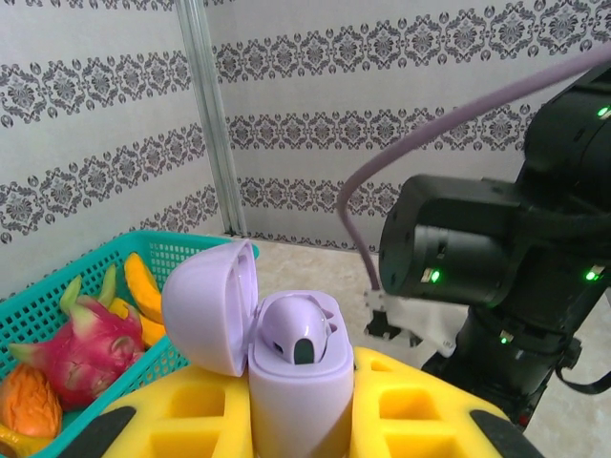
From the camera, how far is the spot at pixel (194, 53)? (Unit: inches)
28.2 in
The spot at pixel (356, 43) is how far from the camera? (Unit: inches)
23.9 in
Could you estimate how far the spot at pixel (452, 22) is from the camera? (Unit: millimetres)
539 mm
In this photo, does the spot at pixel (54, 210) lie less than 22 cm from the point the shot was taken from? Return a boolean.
false
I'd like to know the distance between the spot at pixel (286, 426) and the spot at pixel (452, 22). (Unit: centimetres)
62.4 cm
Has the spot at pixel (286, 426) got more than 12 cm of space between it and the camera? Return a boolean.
false
